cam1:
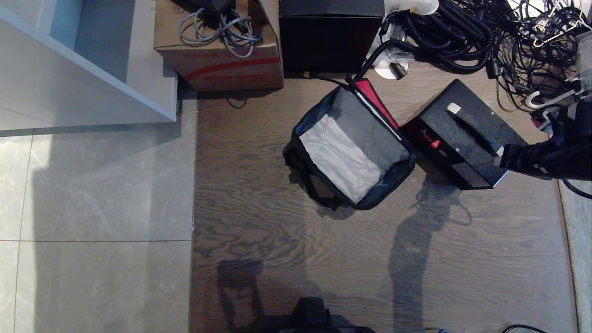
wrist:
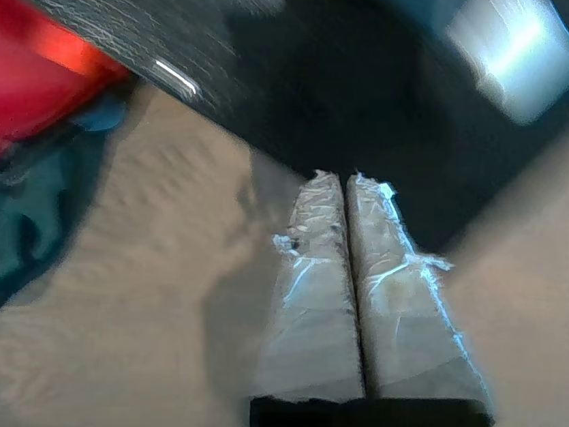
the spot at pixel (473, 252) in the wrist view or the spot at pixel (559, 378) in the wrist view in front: spot at pixel (473, 252) in the wrist view
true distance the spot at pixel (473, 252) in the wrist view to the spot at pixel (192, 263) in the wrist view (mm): 234
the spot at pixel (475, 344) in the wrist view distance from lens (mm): 399
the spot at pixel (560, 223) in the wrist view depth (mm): 329
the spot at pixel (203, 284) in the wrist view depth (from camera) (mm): 390
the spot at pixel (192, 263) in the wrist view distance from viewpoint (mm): 380
